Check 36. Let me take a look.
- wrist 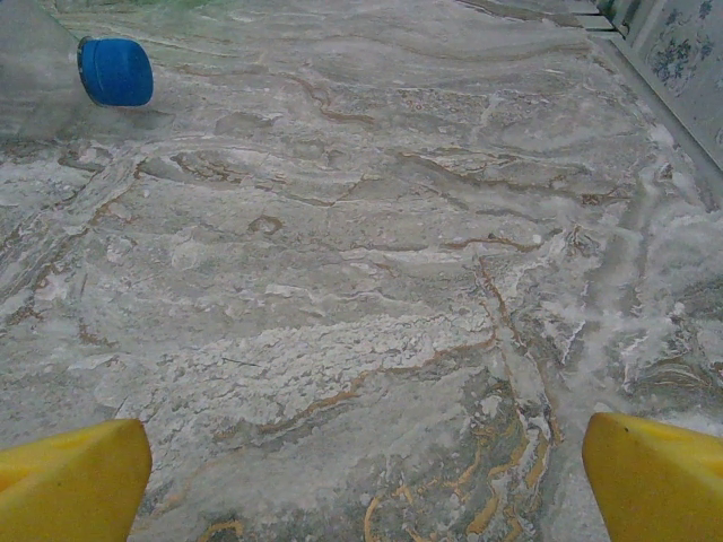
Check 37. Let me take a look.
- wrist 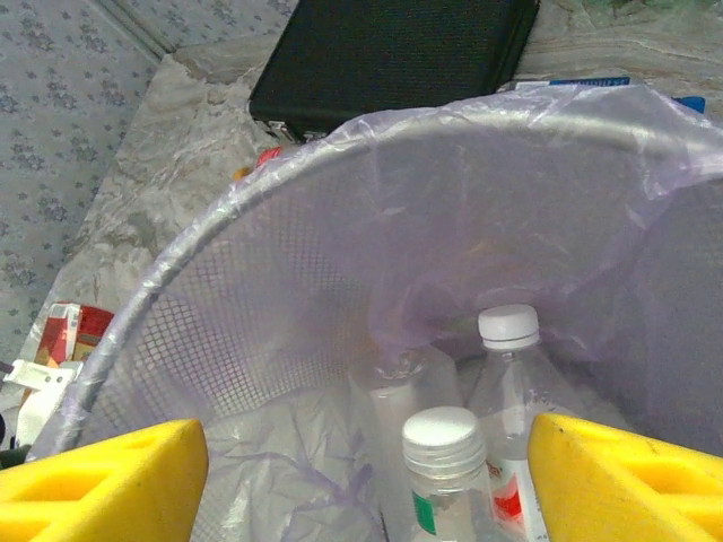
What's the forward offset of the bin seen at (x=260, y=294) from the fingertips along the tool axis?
101 millimetres
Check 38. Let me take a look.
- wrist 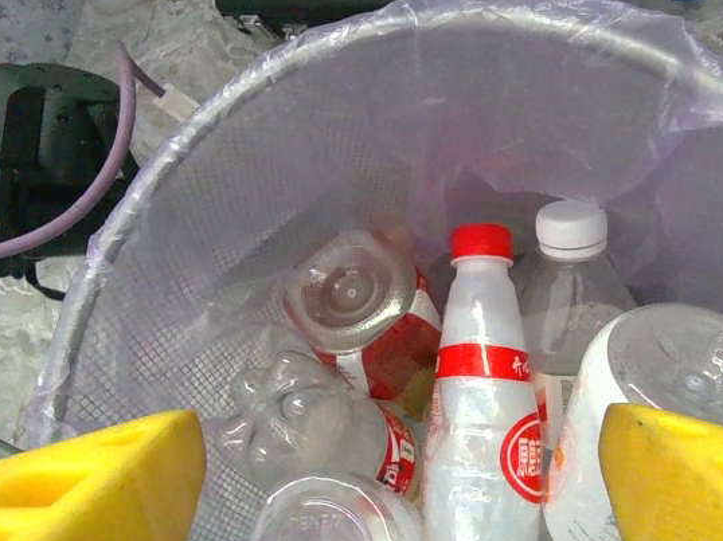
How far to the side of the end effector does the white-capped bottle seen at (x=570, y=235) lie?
right by 71 millimetres
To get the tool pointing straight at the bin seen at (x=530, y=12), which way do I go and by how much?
right by 36 millimetres, then up by 66 millimetres
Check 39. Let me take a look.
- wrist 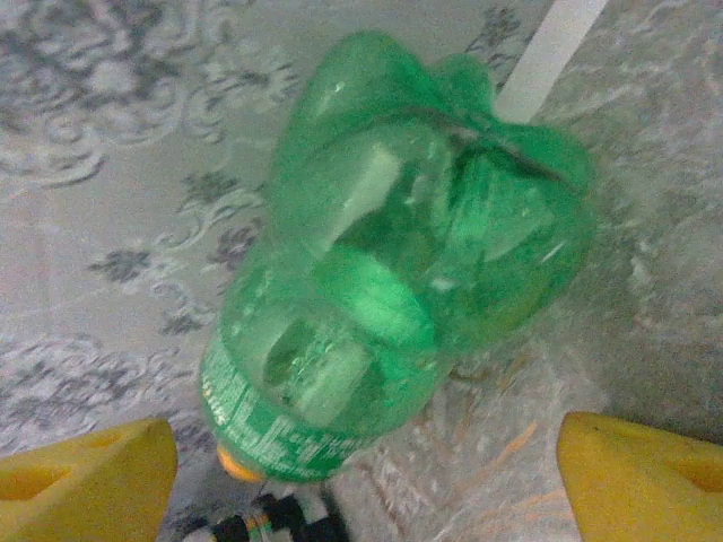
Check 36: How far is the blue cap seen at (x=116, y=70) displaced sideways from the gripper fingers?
left by 116 millimetres
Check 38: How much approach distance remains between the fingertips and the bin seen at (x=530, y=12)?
87 millimetres
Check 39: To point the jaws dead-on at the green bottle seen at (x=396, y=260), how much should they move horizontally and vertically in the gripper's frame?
right by 4 millimetres, then up by 43 millimetres
